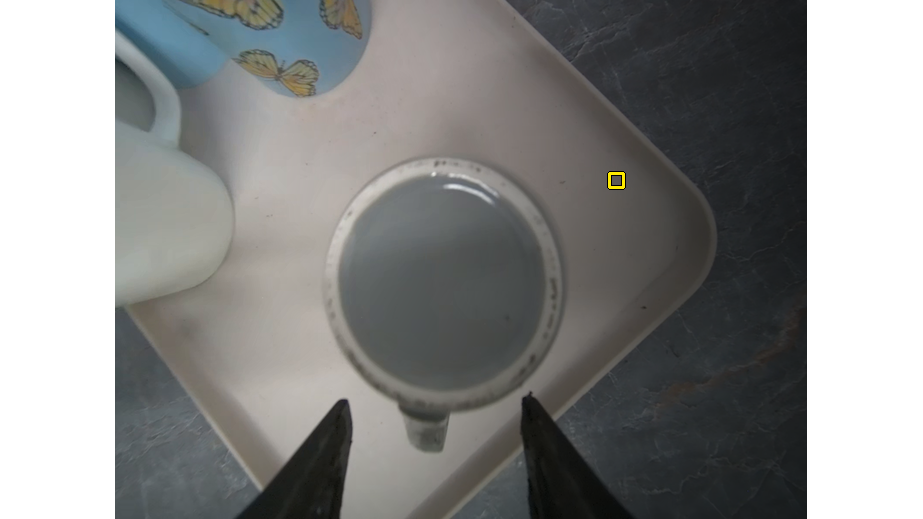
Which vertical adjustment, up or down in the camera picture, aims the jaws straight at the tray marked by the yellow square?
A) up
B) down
A)
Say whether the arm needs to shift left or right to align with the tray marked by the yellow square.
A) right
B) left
A)
